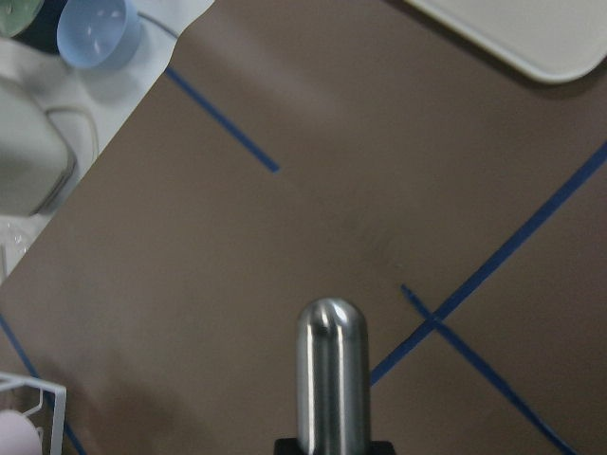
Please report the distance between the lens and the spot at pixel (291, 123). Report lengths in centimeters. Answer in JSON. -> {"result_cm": 44.5}
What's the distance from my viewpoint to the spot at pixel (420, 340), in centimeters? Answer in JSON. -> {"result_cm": 38.3}
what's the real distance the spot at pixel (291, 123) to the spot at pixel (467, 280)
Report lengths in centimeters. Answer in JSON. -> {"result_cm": 22.4}
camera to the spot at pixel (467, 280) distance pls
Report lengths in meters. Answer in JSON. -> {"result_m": 0.373}
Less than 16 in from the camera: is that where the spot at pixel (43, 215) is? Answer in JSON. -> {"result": false}
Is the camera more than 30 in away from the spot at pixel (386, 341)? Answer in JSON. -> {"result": false}
